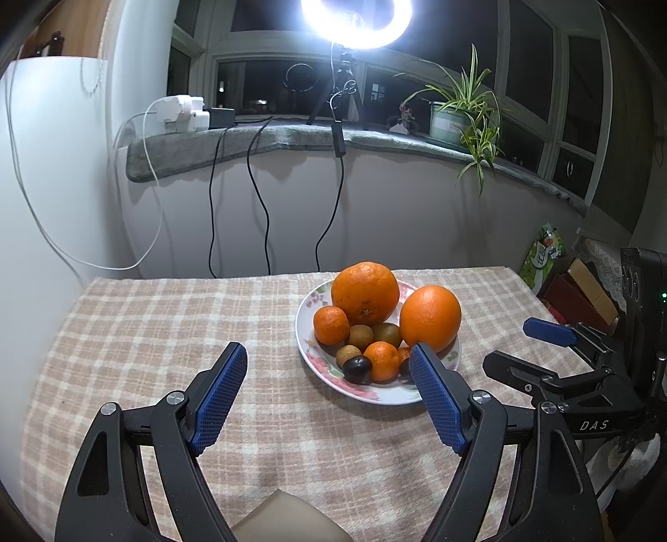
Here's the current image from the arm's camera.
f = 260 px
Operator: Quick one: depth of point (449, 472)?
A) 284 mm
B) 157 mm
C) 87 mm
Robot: B
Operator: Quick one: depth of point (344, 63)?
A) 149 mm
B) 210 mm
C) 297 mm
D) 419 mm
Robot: D
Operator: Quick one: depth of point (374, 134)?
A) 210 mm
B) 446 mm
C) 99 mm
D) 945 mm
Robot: B
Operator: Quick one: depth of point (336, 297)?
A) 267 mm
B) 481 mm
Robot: A
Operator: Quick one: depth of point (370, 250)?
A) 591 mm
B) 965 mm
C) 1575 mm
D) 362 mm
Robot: A
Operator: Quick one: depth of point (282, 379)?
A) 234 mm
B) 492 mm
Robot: A
